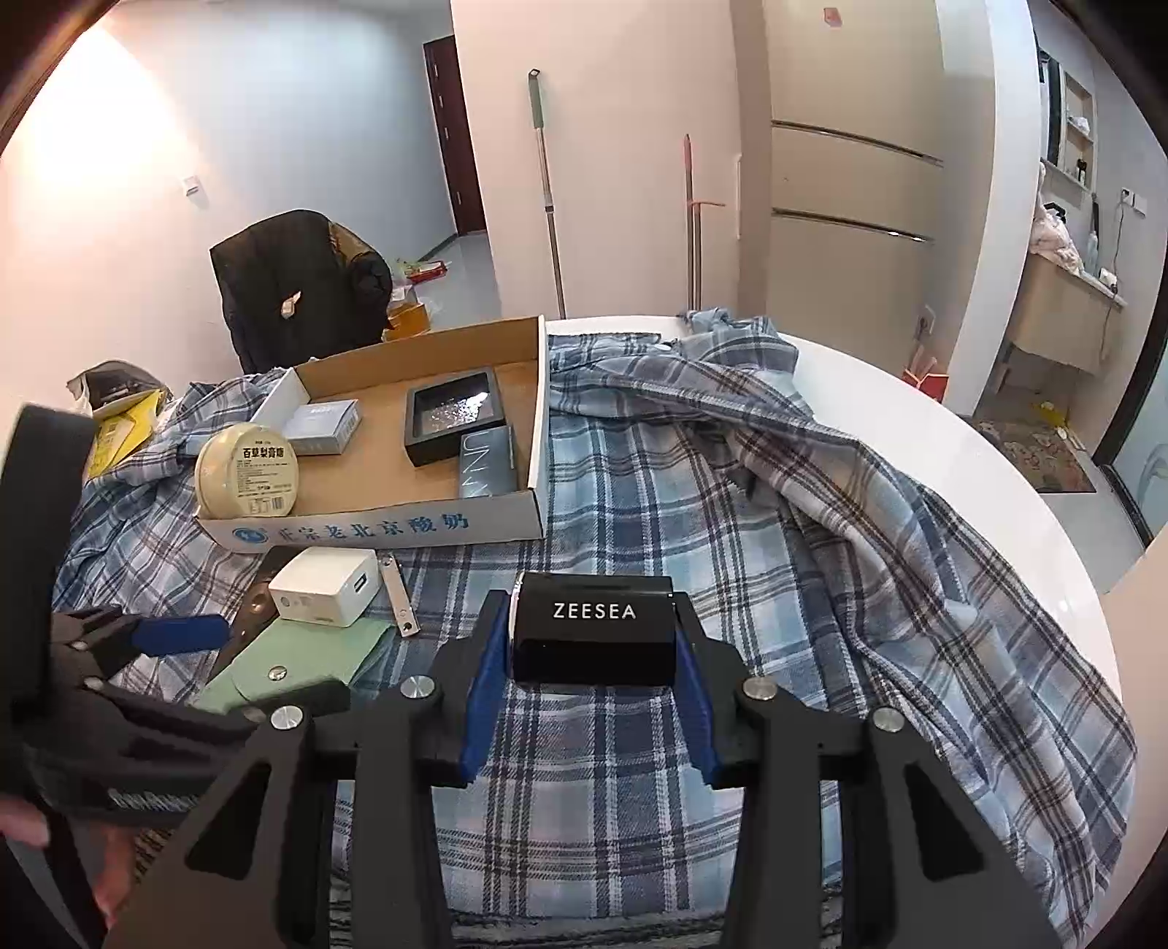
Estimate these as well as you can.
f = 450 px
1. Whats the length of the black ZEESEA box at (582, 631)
3.8 cm
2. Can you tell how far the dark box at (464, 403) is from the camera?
30.7 cm
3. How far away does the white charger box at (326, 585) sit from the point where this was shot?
18.8 cm
